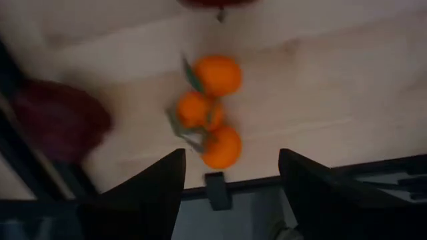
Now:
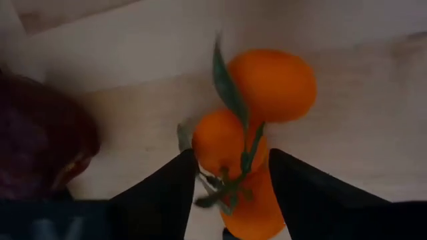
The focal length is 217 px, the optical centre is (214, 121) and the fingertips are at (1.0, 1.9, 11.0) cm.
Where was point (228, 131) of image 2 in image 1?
[198, 103]
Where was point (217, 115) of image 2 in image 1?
[190, 95]
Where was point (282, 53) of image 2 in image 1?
[222, 57]
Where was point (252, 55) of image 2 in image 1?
[205, 60]
